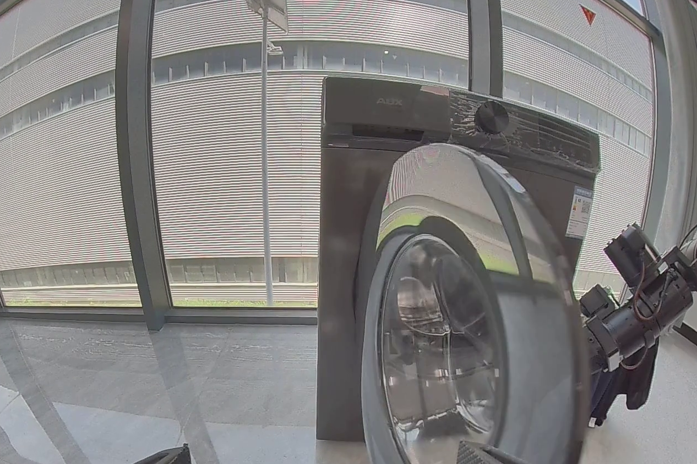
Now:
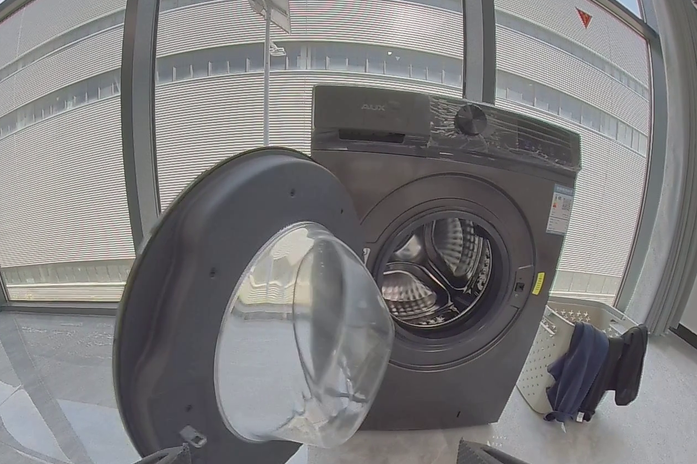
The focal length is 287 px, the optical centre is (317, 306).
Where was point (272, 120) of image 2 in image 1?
[269, 120]
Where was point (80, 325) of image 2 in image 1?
[78, 330]
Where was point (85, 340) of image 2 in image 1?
[82, 345]
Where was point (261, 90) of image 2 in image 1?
[259, 91]
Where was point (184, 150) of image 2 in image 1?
[181, 152]
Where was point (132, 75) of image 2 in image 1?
[127, 75]
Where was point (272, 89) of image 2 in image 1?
[269, 90]
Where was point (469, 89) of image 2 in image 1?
[476, 88]
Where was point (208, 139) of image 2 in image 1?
[207, 139]
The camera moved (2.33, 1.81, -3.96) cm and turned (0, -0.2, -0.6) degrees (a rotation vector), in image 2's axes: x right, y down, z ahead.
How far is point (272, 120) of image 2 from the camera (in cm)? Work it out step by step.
Match in image 1: (269, 120)
Lens distortion: too large to triangulate
Depth by eye ≈ 107.6 cm
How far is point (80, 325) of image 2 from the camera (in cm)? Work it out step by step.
Match in image 1: (78, 330)
Lens distortion: too large to triangulate
Depth by eye ≈ 126.6 cm
